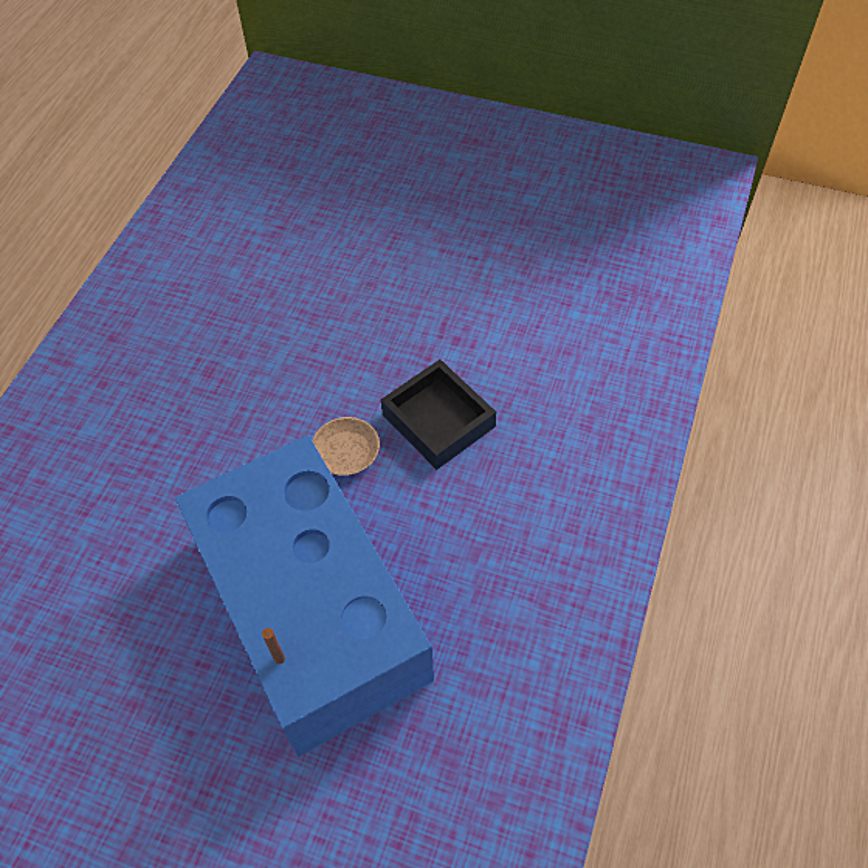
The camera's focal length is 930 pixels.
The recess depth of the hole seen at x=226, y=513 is 0.3 in.
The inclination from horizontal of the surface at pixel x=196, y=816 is 0°.
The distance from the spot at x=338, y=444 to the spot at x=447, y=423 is 3.9 in.
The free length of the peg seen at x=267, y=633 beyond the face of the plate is 2.0 in.
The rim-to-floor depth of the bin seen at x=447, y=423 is 0.7 in.
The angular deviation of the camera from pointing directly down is 33°.
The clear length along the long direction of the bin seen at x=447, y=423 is 2.6 in.
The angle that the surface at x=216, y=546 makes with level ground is 0°.
